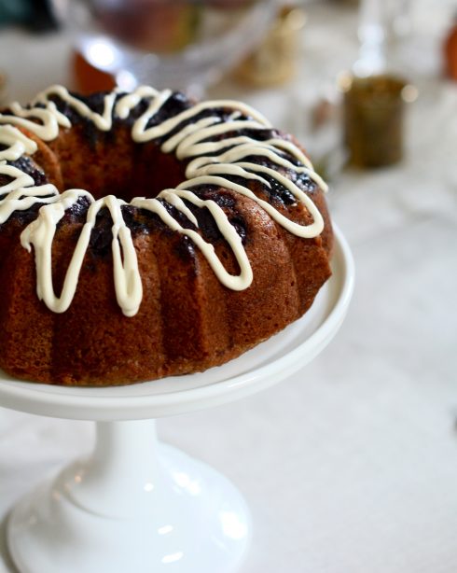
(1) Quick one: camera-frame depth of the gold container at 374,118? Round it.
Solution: 1.10 m.
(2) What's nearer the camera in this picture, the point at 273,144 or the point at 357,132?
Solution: The point at 273,144.
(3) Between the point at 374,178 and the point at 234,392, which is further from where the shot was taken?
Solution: The point at 374,178.
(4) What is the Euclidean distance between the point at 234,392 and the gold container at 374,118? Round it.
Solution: 0.49 m.
